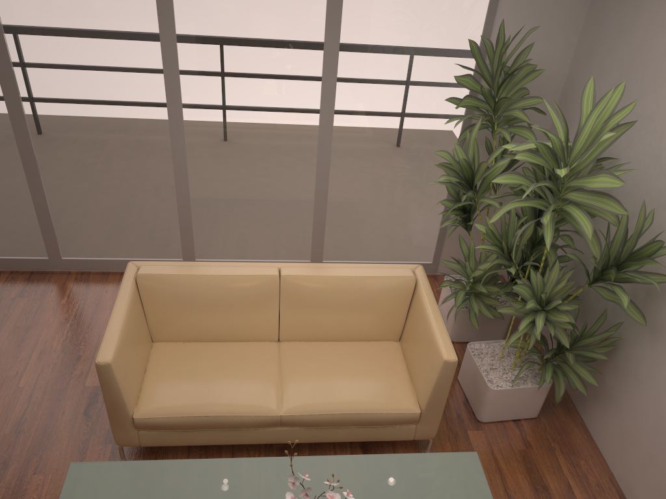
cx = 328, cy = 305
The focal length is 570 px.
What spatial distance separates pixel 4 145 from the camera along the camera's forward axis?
389 centimetres

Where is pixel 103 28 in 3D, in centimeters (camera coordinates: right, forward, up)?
(-137, 349, 168)

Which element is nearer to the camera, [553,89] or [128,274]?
[128,274]

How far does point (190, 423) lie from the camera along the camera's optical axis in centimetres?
301

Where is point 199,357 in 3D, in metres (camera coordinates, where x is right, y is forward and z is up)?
(-0.74, 3.32, -0.30)

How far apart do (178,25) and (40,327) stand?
2.23m

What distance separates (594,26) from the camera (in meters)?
3.60

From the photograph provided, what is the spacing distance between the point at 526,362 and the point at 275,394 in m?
1.53

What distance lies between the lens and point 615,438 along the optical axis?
11.0 feet

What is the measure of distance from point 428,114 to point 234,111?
4.40ft

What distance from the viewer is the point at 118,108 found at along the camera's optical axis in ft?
12.5

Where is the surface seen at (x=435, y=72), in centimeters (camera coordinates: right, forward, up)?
(71, 383, 155)

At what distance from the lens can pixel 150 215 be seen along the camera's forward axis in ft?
14.1

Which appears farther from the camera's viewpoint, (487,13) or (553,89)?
(553,89)

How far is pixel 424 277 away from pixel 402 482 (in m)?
1.32

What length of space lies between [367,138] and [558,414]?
89.8 inches

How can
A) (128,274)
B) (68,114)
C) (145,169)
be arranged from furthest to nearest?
(145,169)
(68,114)
(128,274)

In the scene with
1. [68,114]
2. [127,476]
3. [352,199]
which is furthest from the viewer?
[352,199]

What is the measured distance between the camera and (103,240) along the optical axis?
4404 mm

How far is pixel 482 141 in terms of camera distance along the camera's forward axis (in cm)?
417

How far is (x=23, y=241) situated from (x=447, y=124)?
10.7ft

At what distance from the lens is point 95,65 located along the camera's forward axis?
3619 mm

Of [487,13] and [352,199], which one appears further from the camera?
[352,199]
